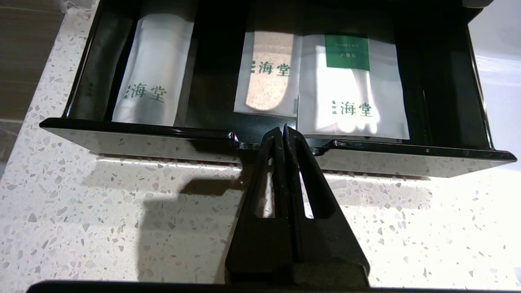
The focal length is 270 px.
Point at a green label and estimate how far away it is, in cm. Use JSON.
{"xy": [346, 46], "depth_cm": 17.2}
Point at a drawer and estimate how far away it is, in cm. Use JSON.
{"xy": [214, 134], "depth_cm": 11.4}
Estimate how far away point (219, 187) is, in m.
0.164
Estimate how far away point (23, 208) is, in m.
0.156
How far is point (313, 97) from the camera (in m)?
0.163
